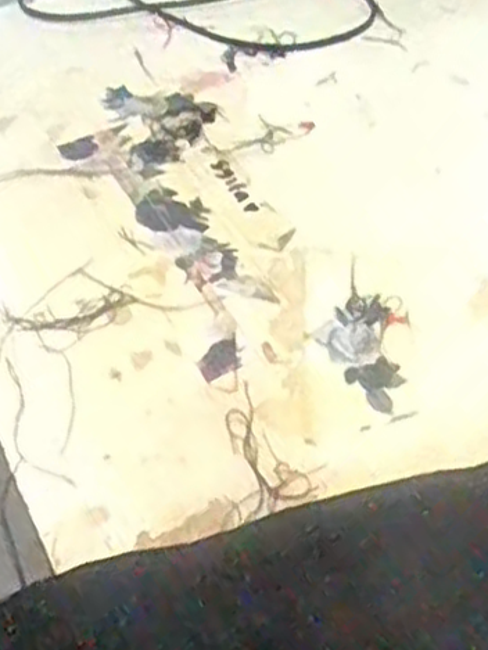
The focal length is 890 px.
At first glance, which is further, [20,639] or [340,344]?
[340,344]

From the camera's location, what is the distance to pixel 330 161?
1.490 feet

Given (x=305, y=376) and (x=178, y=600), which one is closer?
(x=178, y=600)

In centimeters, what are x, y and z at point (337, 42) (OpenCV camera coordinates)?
(5.6, -17.0, 52.7)

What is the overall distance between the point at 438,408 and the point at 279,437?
64 millimetres

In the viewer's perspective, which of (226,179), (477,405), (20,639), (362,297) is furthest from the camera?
(226,179)

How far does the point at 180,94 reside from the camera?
19.59 inches

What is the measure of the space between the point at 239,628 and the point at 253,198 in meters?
0.209

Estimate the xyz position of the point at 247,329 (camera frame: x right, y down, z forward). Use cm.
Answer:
(0.2, 0.2, 38.0)

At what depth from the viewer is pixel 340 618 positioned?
0.306 meters

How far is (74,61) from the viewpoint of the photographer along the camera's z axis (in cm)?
52.3

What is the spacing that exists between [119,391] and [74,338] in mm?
35

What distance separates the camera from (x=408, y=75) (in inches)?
19.87

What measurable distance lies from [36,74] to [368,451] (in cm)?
31.2

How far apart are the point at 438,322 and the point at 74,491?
0.542 ft

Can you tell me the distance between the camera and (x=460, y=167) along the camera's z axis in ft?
1.469

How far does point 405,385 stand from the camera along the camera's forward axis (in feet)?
1.174

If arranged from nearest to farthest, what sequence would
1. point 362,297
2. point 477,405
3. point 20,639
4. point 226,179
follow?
point 20,639 → point 477,405 → point 362,297 → point 226,179

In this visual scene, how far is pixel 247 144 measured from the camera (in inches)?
18.29

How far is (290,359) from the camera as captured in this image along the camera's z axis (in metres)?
0.370

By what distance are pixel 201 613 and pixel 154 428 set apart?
0.074 metres

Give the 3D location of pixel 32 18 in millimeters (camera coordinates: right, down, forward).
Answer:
(-130, -188, 546)

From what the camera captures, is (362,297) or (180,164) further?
(180,164)
